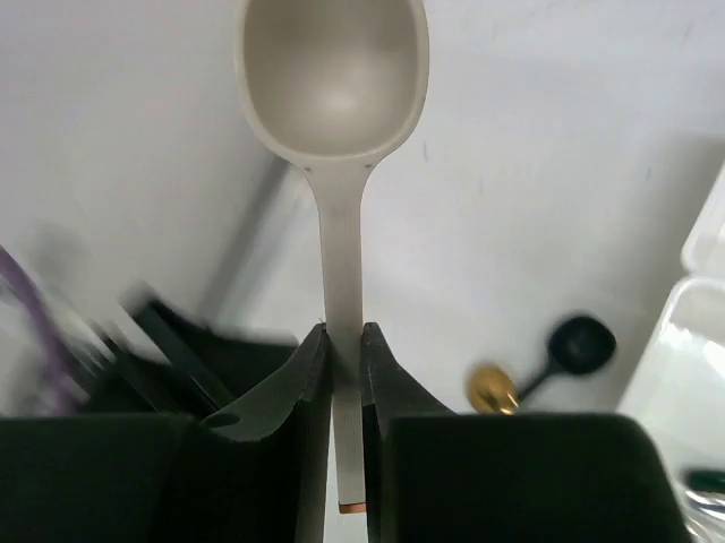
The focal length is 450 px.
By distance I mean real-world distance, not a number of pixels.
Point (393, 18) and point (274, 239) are 0.469 metres apart.
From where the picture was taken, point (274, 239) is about 0.564 metres away.
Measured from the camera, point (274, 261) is 0.532 metres away.
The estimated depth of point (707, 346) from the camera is 0.305 metres.
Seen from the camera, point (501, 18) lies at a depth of 0.465 metres.
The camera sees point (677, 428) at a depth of 0.303 metres.
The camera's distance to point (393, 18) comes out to 0.111 metres.
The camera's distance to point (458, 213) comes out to 0.431 metres.
